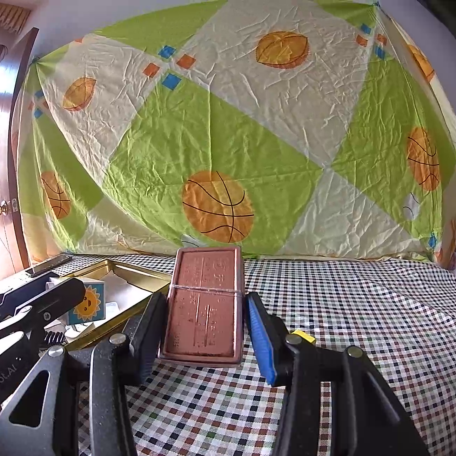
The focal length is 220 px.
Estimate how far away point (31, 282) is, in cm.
12.3
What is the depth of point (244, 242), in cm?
46.9
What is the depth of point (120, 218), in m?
0.554
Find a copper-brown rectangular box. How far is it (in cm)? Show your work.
Location: (204, 301)
Edges: (168, 303), (242, 308)
Size in the image = sqrt((242 - 168)^2 + (308 - 303)^2) = 74 px
Physical size: about 4.0 cm
Depth = focal length * physical size / size in the image = 220 * 4.0 / 74 = 11.9 cm
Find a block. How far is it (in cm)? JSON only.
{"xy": [88, 303], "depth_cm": 13.6}
